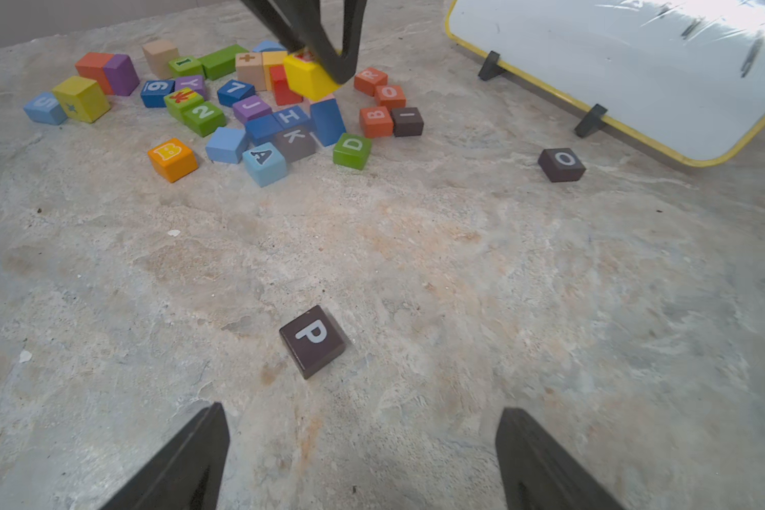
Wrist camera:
**I want to know how far the blue block at 264,162 is from the green block at 353,149. Roughly is fine.**
8cm

**width of the blue block at 264,162? Roughly is fine.**
3cm

**Give the depth of the green block at 353,149 relative to the camera. Roughly is fine.**
34cm

**If I'm looking through this camera, how far away is the blue block at 264,162? Roughly is fine.**
31cm

